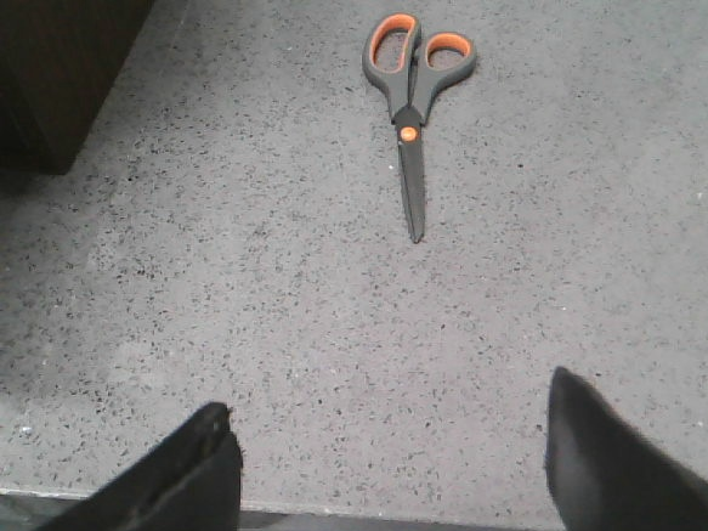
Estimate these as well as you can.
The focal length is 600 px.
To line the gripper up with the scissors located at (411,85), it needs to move 0.012 metres to the right.
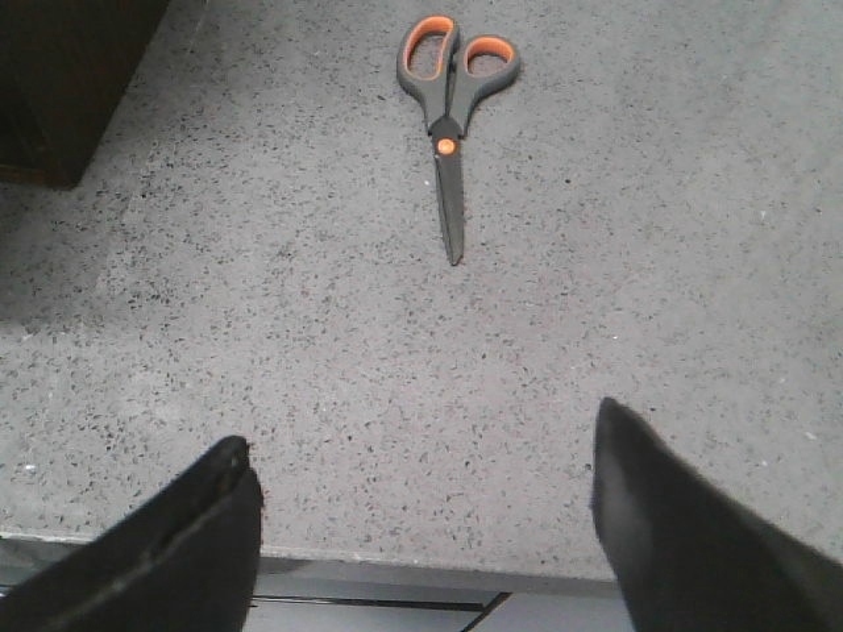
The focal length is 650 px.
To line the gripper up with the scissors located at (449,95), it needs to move 0.015 metres to the right.
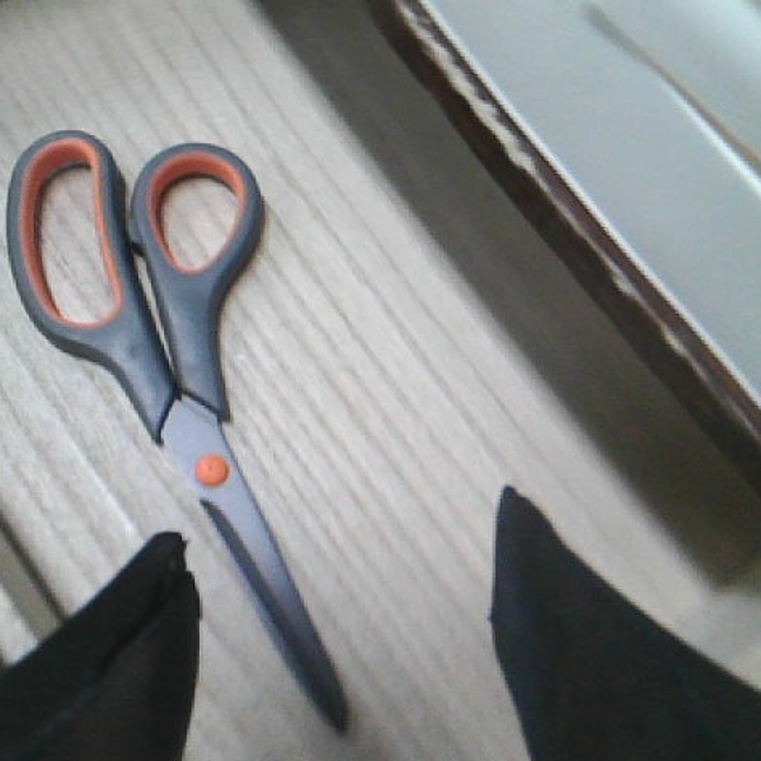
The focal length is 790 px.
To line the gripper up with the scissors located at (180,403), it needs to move 0.049 metres to the left.
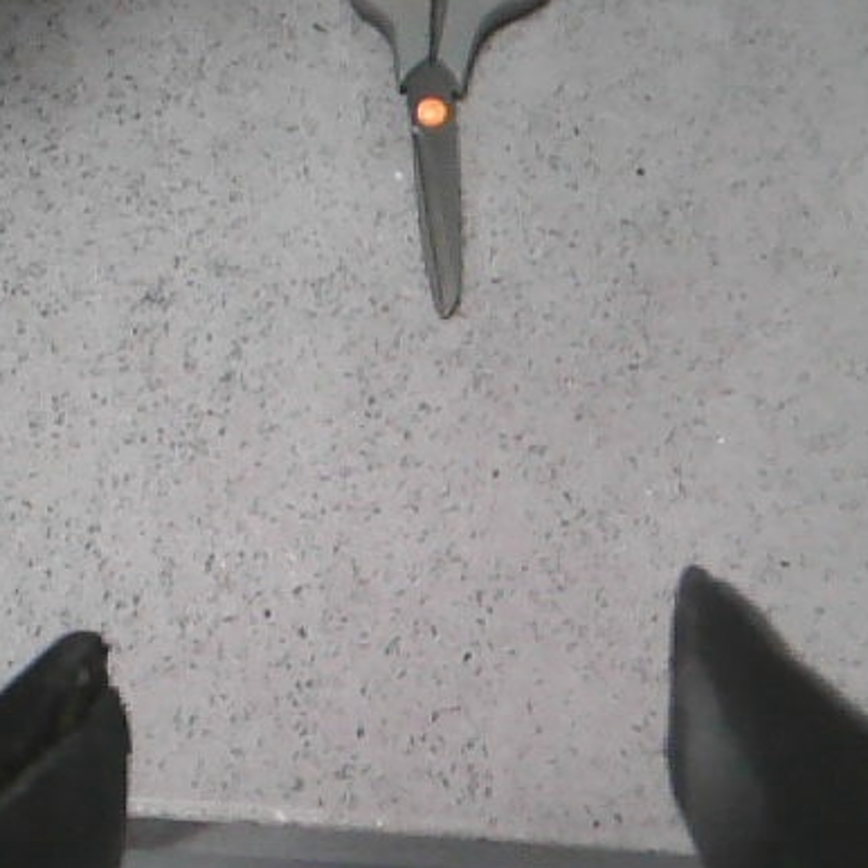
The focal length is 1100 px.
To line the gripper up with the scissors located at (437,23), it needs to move 0.014 metres to the right.
